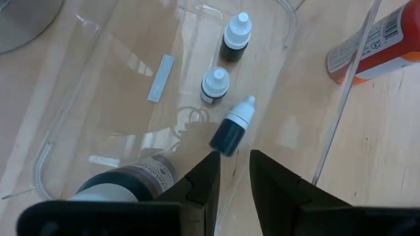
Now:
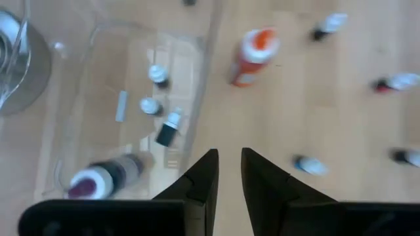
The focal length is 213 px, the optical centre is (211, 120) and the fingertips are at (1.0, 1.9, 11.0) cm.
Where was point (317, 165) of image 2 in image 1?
out of view
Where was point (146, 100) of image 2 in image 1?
[218, 69]
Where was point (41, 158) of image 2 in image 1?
[20, 134]
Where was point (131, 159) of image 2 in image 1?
[165, 166]
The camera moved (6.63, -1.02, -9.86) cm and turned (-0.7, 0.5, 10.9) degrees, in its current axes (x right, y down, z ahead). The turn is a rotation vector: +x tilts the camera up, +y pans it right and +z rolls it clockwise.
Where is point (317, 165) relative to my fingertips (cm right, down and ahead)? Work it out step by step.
In image 1: out of view, so can't triangulate
Depth ≈ 24.3 cm
Right of the camera = (x − centre x) × depth ÷ focal length = (317 − 211) × 24.3 ÷ 213 = 12.1 cm
Down from the camera = (y − centre y) × depth ÷ focal length = (165 − 120) × 24.3 ÷ 213 = 5.1 cm
From the fingertips = (right, down, depth) − fingertips = (12.1, 5.1, 24.3) − (1.0, 1.9, 11.0) = (11.1, 3.2, 13.3) cm
Would the fingertips close on that exact spot? no
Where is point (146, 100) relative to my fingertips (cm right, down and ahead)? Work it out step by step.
In image 1: (218, 69)
Lens distortion: small
Without the rotation = (218, 69) rotated by (0.7, -0.5, -10.9) degrees = (206, 66)
Disparity in x = 206 − 146 = 60 px
Pixels from centre = 206 − 211 = -5 px
Depth = (focal length × move right − pixels from centre × move ahead) ÷ disparity = (213 × 6.63 − (-5) × (-9.86)) ÷ 60 = (1412.19 − 49.3) ÷ 60 = 1362.89 ÷ 60 = 22.7 cm
Right of the camera = (x − centre x) × depth ÷ focal length = (146 − 211) × 22.7 ÷ 213 = -6.9 cm
Down from the camera = (y − centre y) × depth ÷ focal length = (100 − 120) × 22.7 ÷ 213 = -2.1 cm
From the fingertips = (right, down, depth) − fingertips = (-6.9, -2.1, 22.7) − (1.0, 1.9, 11.0) = (-7.9, -4.0, 11.7) cm
Would the fingertips close on that exact spot? no
